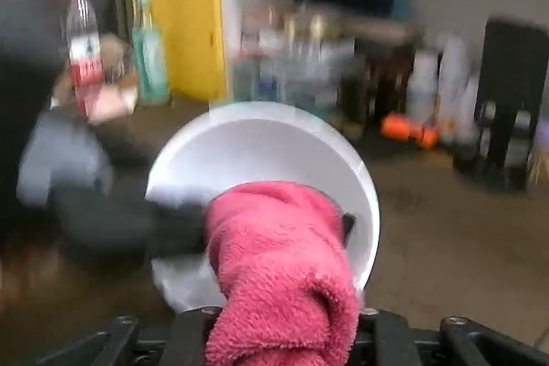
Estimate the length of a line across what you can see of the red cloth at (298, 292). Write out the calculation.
Actual size ≈ 3.1 cm
Endpoints: (225, 296), (356, 290)
Size in pixels = √((356 - 225)² + (296 - 290)²) = 131 px
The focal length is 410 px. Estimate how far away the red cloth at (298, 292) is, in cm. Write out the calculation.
Depth = focal length × actual size / size in pixels = 410 × 3.1 / 131 = 9.7 cm
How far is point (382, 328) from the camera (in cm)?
9.0
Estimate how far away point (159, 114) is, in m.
0.57
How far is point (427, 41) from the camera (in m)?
0.48
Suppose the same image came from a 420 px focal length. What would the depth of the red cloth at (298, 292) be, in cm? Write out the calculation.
Depth = focal length × actual size / size in pixels = 420 × 3.1 / 131 = 9.9 cm
